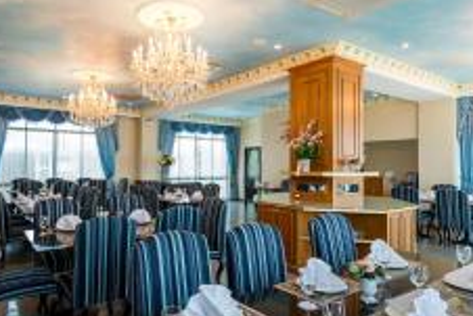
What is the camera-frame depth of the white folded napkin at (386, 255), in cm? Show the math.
Edges: (372, 241), (404, 269)
Real size across the line of sight ≈ 24.9 cm
Size in pixels = √((404 − 372)² + (269 − 241)²) = 43 px
Focal length ≈ 370 px
Distance = focal length × real size / size in pixels = 370 × 24.9 / 43 = 214.3 cm
